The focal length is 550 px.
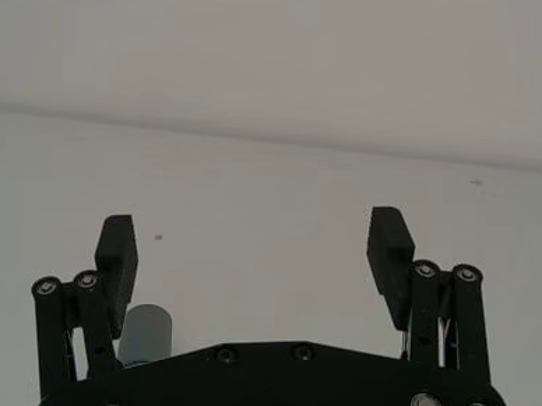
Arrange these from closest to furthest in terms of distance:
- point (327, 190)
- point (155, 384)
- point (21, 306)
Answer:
point (155, 384)
point (21, 306)
point (327, 190)

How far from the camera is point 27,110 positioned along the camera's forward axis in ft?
1.688

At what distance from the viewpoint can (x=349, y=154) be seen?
481 mm

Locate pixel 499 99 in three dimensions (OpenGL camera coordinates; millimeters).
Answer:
(183, 83, -447)

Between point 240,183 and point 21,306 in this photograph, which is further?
point 240,183

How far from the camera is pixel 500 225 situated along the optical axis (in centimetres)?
40.9

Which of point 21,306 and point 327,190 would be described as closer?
point 21,306

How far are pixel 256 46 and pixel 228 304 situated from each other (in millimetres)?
220

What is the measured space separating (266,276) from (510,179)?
237 mm

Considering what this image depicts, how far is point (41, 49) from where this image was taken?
47.2cm

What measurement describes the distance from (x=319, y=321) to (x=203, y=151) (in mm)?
203

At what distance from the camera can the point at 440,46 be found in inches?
16.74

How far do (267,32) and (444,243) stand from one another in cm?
21.0

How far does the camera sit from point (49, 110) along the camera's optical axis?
1.678 feet

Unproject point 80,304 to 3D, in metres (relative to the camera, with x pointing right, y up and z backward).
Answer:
(-0.049, -0.026, -0.141)

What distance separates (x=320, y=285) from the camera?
0.351 m

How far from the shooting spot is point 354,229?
398mm

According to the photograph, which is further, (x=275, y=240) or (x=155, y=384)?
(x=275, y=240)

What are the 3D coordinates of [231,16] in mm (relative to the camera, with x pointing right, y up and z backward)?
(-32, 150, -429)

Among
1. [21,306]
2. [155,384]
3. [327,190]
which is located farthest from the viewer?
[327,190]

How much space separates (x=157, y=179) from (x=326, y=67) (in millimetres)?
165

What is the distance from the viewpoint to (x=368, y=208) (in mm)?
419

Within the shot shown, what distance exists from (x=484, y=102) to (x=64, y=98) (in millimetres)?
370
